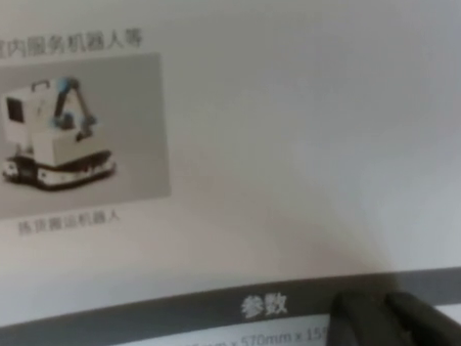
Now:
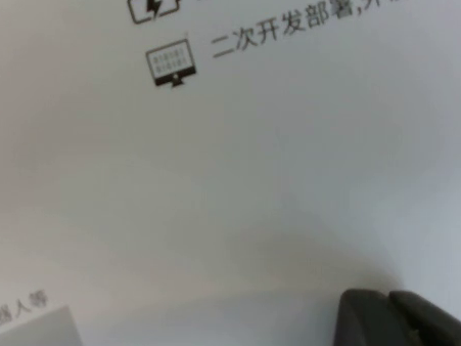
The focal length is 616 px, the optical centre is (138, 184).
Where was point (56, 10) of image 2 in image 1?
out of view
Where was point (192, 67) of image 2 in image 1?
out of view
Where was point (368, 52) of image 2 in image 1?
out of view
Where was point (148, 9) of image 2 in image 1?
out of view
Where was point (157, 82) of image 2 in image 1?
out of view
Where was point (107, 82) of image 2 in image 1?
out of view
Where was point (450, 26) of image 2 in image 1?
out of view
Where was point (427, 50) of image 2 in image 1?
out of view
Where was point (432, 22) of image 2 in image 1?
out of view
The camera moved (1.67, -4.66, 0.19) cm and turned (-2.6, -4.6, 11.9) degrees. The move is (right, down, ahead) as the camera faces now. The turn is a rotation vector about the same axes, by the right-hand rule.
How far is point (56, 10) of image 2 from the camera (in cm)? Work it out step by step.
In image 1: out of view, so can't triangulate
Depth by eye ≈ 10.4 cm
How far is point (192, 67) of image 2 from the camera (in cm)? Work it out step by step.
In image 1: out of view, so can't triangulate
Depth by eye ≈ 10.8 cm
